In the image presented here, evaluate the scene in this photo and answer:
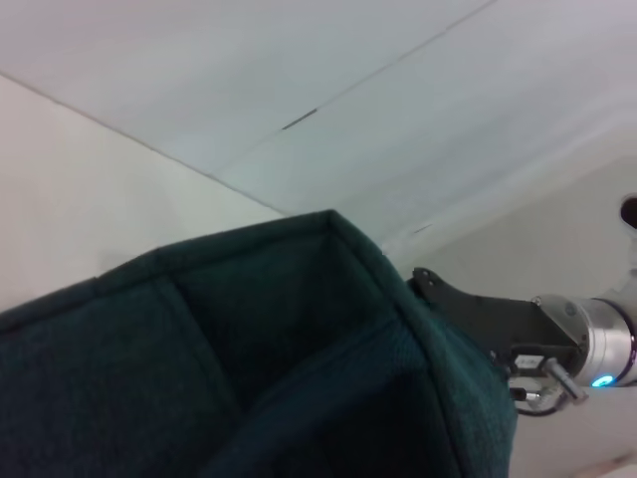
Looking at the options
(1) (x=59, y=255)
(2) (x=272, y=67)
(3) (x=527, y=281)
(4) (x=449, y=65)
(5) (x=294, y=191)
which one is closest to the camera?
(1) (x=59, y=255)

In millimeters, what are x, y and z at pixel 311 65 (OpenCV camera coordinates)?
(-1, -160, 550)

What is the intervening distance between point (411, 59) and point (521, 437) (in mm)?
1231

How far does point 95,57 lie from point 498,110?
22.26 inches

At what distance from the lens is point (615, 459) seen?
4.907ft

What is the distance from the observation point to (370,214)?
3.406 ft

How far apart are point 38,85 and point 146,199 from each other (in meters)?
0.131

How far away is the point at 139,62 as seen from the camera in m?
0.460

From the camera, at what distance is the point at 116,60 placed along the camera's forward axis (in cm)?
44.8

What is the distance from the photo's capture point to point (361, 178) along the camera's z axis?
2.820ft

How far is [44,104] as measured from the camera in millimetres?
456

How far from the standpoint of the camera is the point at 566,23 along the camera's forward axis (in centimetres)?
67.7

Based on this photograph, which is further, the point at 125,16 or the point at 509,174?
the point at 509,174

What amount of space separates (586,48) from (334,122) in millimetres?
345

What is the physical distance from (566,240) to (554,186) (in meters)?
0.149

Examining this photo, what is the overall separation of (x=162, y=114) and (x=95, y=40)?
0.375 ft

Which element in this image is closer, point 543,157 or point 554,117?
point 554,117

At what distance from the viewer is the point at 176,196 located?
591 millimetres

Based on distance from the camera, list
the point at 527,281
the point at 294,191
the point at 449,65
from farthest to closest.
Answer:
the point at 527,281 > the point at 294,191 > the point at 449,65

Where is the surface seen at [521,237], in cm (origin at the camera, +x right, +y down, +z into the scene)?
(52.7, -1.1, 153.9)

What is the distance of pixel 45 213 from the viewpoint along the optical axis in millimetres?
403

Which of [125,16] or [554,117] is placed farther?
[554,117]

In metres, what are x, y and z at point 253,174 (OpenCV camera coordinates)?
(-0.069, -0.079, 0.714)
